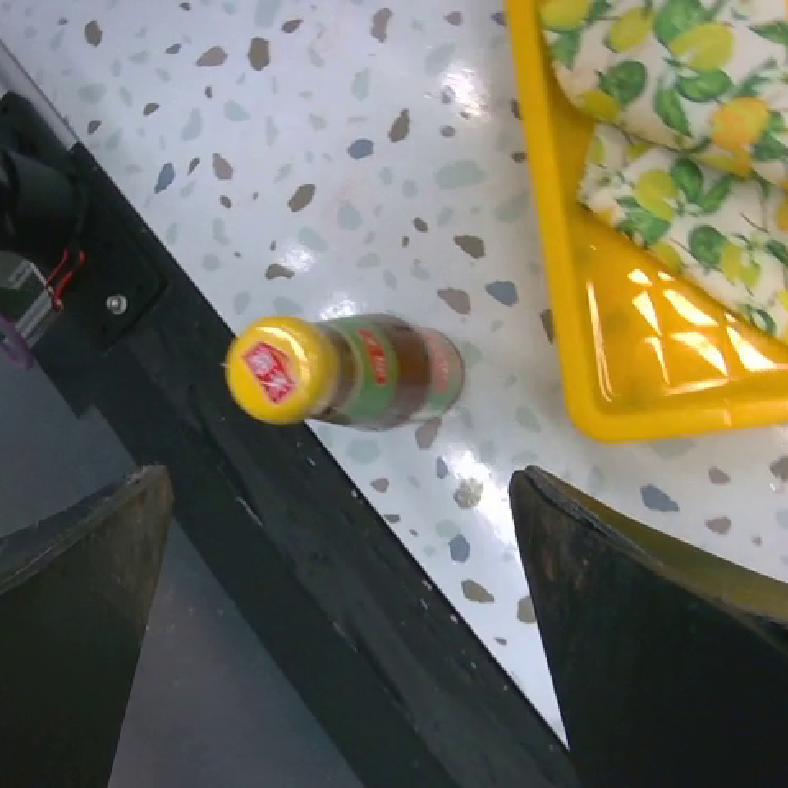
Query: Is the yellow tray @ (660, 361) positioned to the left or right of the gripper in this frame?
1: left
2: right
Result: 2
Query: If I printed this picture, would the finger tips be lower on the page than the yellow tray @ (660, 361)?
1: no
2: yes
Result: 2
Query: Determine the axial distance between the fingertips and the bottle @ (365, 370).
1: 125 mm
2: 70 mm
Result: 2
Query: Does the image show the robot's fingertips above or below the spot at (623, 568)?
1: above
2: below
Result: 1
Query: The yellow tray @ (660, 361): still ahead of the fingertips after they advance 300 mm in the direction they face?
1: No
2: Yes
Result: 1
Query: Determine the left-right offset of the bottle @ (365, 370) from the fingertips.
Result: Right by 9 mm
